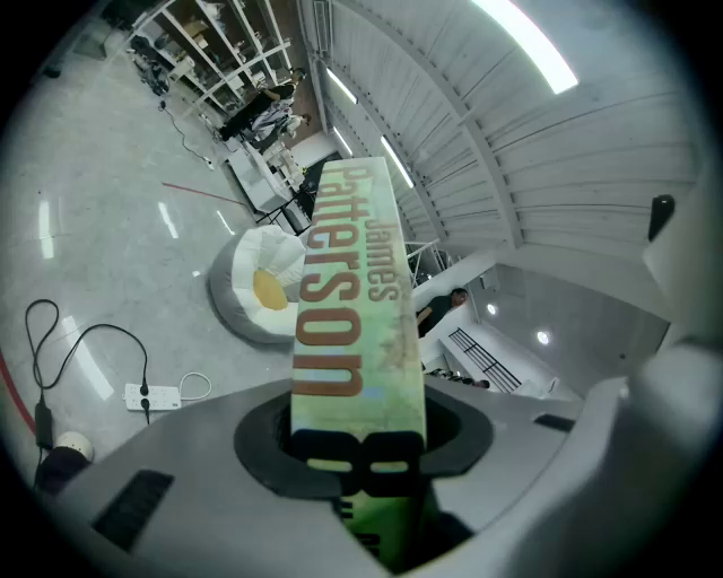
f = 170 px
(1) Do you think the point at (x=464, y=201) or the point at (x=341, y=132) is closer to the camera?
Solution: The point at (x=464, y=201)
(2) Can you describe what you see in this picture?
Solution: A gripper holds a thick green book by James Patterson in a large workshop-like room with a shiny floor, a round white seat, a power strip and a few people in the background.
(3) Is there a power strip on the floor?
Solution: Yes, a white one.
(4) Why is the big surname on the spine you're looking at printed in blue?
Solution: It isn't blue; it's a reddish brown.
